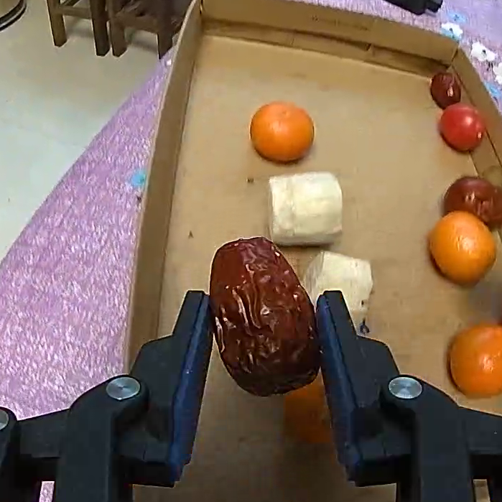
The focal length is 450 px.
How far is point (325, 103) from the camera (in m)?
0.281
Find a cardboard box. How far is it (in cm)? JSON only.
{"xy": [358, 73], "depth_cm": 31.1}
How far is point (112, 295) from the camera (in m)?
0.185
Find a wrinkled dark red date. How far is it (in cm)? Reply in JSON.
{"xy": [262, 309], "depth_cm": 10.8}
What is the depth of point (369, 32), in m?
0.301
